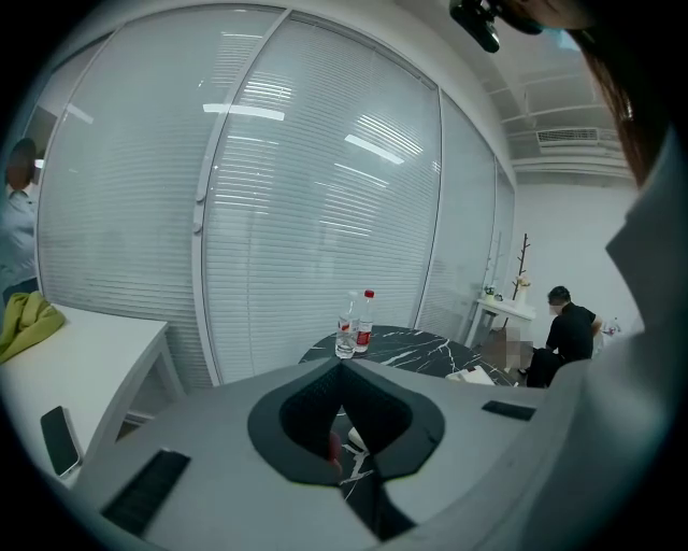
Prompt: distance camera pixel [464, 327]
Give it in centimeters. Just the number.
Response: 142.6

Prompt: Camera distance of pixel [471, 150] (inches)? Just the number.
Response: 36.0

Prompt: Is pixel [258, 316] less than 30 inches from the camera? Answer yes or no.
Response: Yes

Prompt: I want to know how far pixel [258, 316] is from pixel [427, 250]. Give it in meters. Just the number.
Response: 0.926

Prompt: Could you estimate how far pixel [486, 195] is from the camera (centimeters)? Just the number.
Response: 111.8

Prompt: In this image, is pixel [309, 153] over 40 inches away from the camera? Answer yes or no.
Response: No

